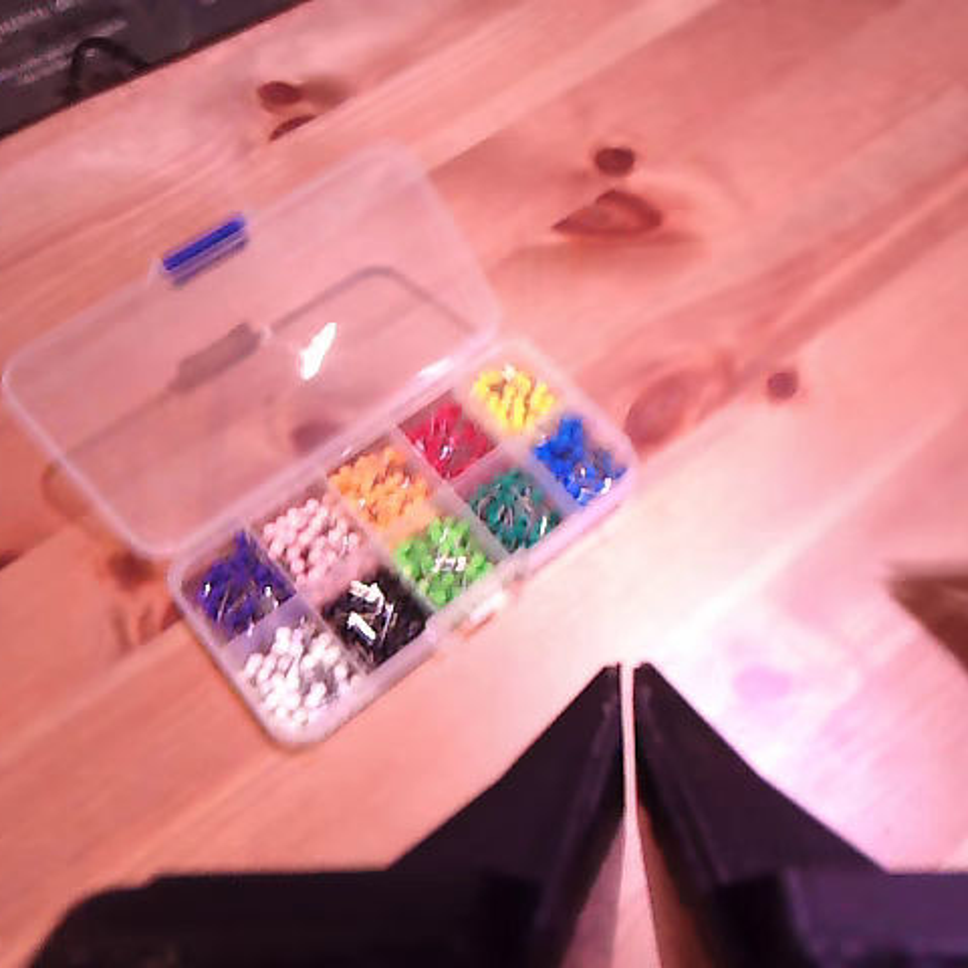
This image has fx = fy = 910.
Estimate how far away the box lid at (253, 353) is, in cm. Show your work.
Real span ~ 14.8 cm
Opposite edges: (71, 472), (452, 225)
Apparent span = sqrt((452 - 71)**2 + (472 - 225)**2) = 454 px
Depth = focal length * real span / apparent span = 910 * 14.8 / 454 = 29.7 cm
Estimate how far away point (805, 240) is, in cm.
33.0
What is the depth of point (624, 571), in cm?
27.2
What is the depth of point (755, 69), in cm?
36.6
